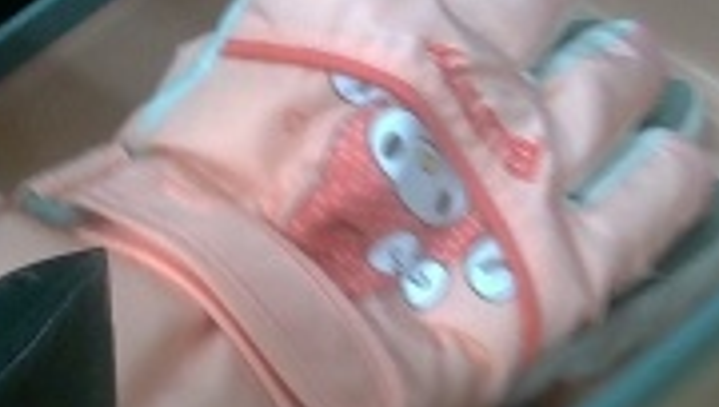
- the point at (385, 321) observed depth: 5.9 inches
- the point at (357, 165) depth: 6.3 inches
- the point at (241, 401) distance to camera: 5.1 inches
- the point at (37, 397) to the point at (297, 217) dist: 3.3 inches
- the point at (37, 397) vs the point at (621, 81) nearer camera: the point at (37, 397)
